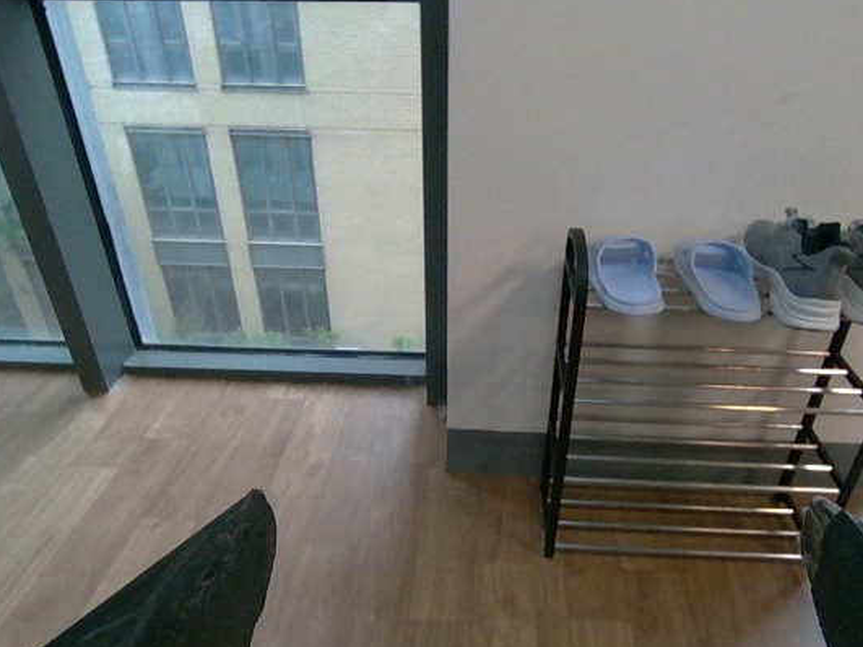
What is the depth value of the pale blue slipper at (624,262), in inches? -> ~36.8 in
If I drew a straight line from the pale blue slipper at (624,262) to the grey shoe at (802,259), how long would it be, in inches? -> ~9.1 in
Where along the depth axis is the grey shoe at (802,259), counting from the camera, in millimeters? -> ~842 mm
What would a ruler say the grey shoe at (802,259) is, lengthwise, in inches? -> ~6.3 in
